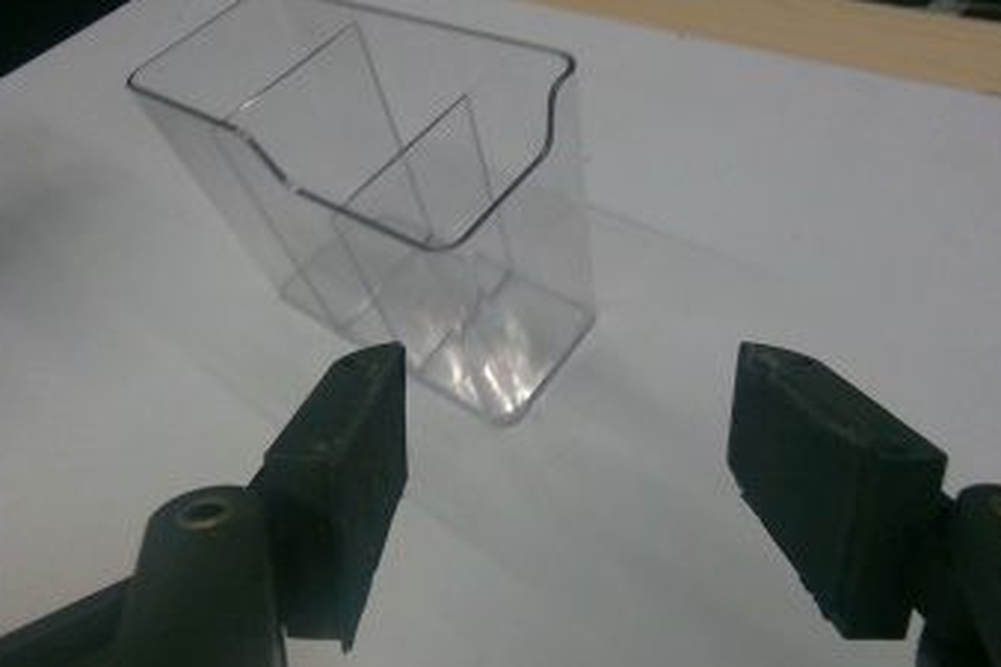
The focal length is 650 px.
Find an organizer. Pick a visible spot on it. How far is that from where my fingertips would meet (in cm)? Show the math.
Where the fingertips would meet: pixel (561, 389), depth ~ 11.2 cm
Organizer: pixel (371, 125), depth ~ 22.5 cm
Forward = object depth - fingertip depth = 22.5 - 11.2 = 11.3 cm
Right of the fingertips ~ -5.8 cm
Down from the fingertips ~ -8.6 cm
Distance = sqrt(forward**2 + right**2 + down**2) = sqrt(11.3**2 + (-5.8)**2 + (-8.6)**2) = 15.3 cm
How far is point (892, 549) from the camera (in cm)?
6.9
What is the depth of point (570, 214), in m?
0.19
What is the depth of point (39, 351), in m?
0.28
